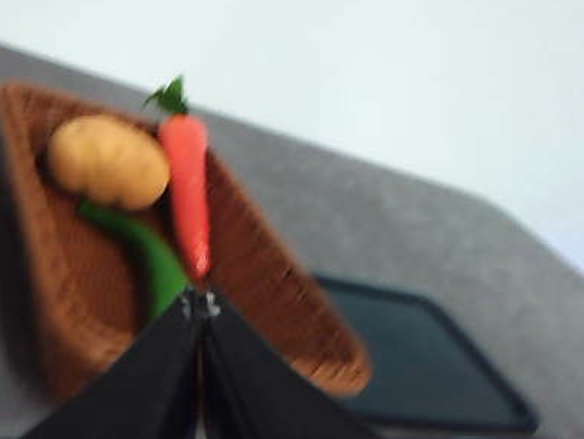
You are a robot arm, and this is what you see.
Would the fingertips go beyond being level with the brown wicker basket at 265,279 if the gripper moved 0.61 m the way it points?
yes

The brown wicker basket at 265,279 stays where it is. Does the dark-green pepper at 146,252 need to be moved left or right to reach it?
right

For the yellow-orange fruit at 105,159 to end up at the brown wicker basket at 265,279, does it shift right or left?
right

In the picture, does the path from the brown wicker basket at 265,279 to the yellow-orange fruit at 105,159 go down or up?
up

